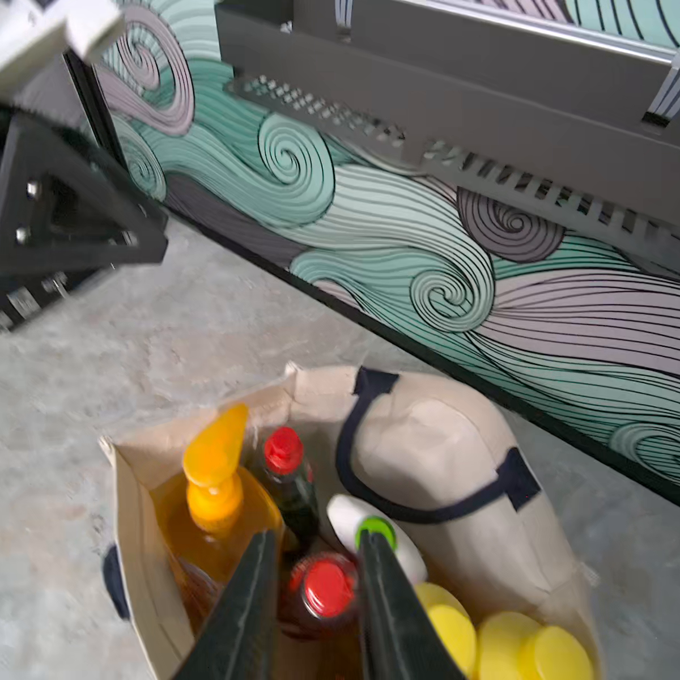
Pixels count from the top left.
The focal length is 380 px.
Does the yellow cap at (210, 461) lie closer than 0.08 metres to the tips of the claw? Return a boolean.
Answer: false
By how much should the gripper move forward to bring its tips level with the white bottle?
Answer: 0.139 metres
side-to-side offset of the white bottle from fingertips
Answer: 0.029 metres right
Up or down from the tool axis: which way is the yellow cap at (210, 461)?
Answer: down
